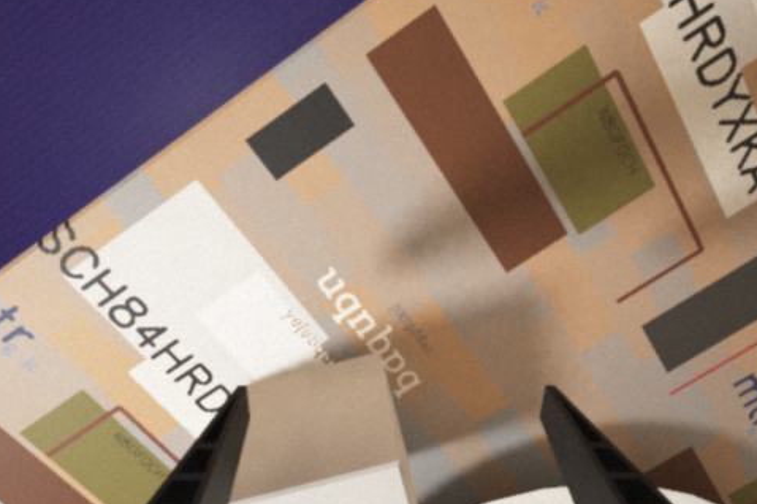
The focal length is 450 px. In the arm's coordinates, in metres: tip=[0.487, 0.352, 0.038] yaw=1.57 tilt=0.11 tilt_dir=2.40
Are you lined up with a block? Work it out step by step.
Block: at (323, 442)
Going straight down, the gripper lands at: (378, 315)
Error right in the image ≈ -0.023 m
Error up in the image ≈ -0.022 m
Image right, in the arm's axes = (cos(yaw), sin(yaw)) = (cos(1.57), sin(1.57)) = (0.001, 1.000)
Image up, in the arm's axes = (-sin(yaw), cos(yaw)) = (-1.000, 0.001)
Move = error right × image right + error up × image up = -0.023 × (0.001, 1.000) + (-0.022) × (-1.000, 0.001) = (0.022, -0.023) m
Goal = tip + move = (0.487, 0.352) + (0.022, -0.023) = (0.509, 0.329) m
Length of the move = √(0.022² + (-0.023)²) = 0.032 m
Lined up (within 0.02 m)? 0.032 ≥ 0.02, so no
